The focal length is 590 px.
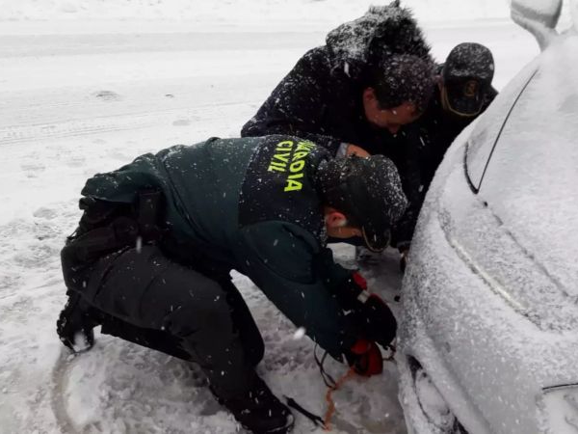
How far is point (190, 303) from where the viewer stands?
1872 mm

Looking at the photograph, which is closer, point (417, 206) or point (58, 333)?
point (58, 333)

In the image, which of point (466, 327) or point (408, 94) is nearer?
point (466, 327)

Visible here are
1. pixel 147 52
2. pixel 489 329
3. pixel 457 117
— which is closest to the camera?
pixel 489 329

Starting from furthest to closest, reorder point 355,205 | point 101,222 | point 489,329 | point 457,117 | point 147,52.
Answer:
point 147,52 → point 457,117 → point 101,222 → point 355,205 → point 489,329

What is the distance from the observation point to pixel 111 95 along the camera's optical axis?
509 cm

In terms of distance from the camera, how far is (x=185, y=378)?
2169mm

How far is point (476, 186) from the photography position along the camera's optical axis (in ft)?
5.55

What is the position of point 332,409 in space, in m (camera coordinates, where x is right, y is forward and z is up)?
(0.15, 2.05, -0.66)

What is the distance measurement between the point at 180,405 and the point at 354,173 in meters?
1.00

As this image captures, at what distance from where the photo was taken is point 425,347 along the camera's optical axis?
5.06 ft

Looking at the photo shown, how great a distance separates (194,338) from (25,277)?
1183 mm

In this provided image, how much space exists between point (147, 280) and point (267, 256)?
16.3 inches

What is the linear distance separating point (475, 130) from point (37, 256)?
80.8 inches

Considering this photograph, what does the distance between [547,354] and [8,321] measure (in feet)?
6.70

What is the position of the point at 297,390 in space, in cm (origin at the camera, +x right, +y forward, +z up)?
(3, 216, -63)

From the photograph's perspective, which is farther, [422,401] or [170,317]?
[170,317]

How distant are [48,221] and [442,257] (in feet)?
7.45

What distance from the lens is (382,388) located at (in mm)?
2123

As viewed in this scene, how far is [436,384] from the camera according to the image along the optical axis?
1470 mm

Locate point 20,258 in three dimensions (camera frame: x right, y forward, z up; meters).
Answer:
(-1.24, 2.82, -0.19)

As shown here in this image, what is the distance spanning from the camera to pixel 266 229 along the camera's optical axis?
5.90 feet

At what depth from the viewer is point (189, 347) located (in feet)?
6.35
